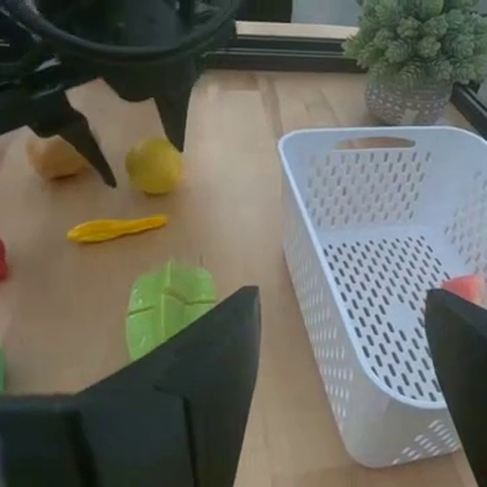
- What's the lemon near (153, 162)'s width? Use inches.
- 1.7 in
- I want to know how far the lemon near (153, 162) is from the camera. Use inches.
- 13.5 in
